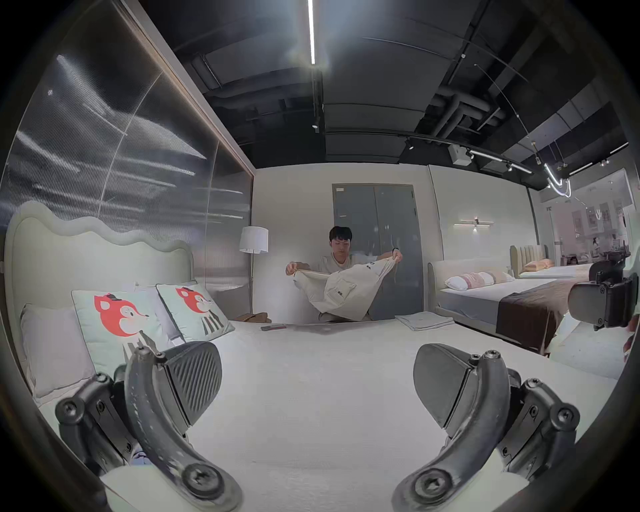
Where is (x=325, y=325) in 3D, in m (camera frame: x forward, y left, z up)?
(1.222, -0.034, -0.470)

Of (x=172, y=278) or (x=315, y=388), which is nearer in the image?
(x=315, y=388)

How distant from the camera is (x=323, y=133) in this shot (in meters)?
2.294

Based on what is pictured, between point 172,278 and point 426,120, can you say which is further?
point 426,120

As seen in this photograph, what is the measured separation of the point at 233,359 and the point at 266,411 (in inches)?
14.99

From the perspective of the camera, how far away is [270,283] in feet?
9.151

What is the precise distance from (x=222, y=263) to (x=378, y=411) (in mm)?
2172

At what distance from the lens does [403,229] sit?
290.2 cm

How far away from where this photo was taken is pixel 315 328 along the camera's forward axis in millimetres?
1152

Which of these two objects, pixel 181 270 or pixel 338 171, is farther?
pixel 338 171

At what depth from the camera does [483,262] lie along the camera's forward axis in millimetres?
2569

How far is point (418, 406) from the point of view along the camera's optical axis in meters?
0.344

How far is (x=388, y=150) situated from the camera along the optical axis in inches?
104.22

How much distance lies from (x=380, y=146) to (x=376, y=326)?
8.717 ft

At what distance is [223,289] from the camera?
6.656ft

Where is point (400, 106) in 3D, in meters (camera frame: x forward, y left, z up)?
(1.678, -0.949, 1.779)

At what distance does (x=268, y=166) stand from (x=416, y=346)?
3.384 meters

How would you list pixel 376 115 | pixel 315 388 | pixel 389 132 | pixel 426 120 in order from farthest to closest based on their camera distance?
pixel 426 120, pixel 389 132, pixel 376 115, pixel 315 388

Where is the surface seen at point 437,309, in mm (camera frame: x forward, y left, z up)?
(2503, -1805, -831)

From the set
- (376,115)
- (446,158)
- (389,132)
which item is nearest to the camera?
(376,115)

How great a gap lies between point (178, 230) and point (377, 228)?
8.754 ft

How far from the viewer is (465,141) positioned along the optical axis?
9.449 feet

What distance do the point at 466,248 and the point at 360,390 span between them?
11.392 feet
